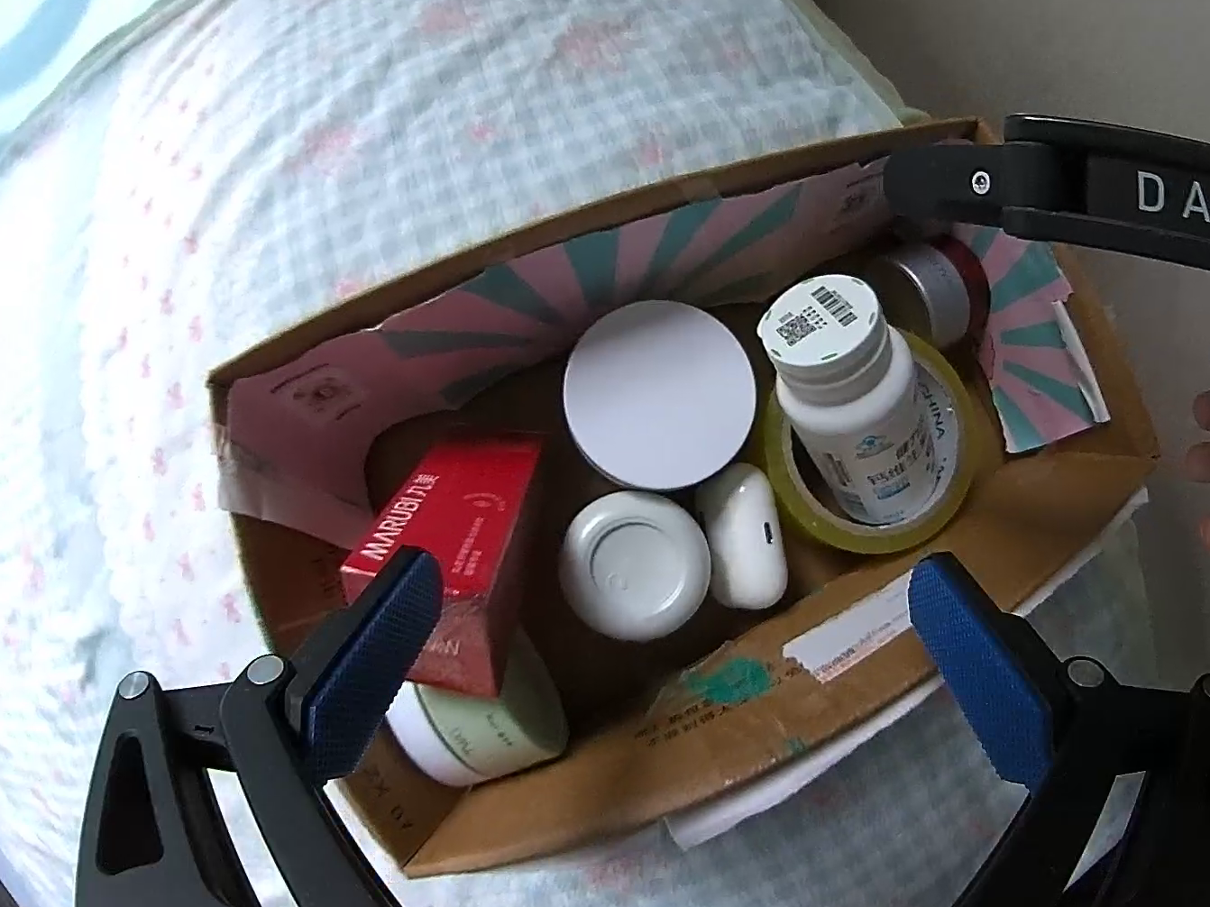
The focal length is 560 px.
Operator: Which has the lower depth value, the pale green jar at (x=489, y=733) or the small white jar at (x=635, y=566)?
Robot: That would be the pale green jar.
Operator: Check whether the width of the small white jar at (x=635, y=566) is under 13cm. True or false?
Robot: True
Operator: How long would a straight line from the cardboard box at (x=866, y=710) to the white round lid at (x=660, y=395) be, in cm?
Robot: That's roughly 12.4cm.
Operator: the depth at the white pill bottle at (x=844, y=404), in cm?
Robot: I'd say 17.1cm.
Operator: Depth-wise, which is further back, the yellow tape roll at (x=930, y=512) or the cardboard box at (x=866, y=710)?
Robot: That would be the yellow tape roll.
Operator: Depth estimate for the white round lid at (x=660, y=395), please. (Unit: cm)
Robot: Around 19.4cm.
